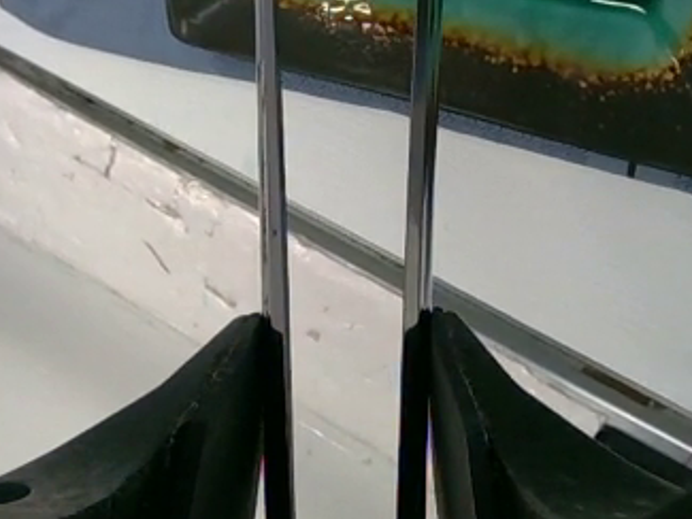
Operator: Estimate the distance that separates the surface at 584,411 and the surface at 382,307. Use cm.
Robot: 9.1 centimetres
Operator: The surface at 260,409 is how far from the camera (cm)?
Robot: 13.1 centimetres
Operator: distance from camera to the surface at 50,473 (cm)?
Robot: 8.1 centimetres
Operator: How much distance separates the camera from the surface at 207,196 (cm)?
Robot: 36.8 centimetres
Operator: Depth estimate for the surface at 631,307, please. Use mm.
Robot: 302 millimetres
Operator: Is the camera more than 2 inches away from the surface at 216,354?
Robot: yes
